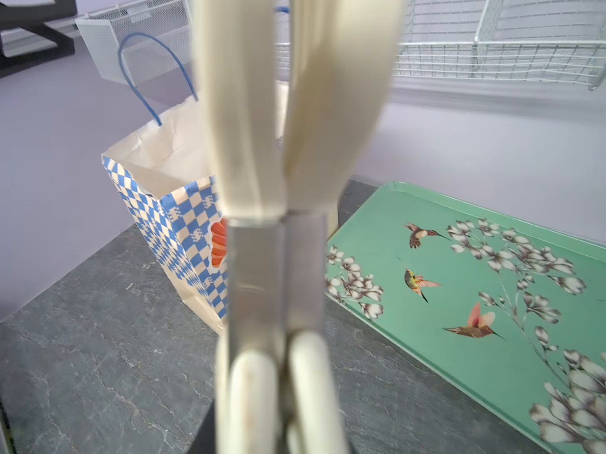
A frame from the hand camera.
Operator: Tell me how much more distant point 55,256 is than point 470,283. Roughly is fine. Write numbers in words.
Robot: One hundred forty-one millimetres
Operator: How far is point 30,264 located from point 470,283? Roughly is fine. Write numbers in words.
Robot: Eight hundred sixty-five millimetres
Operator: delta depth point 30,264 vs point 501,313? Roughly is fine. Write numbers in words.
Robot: One hundred forty-one millimetres
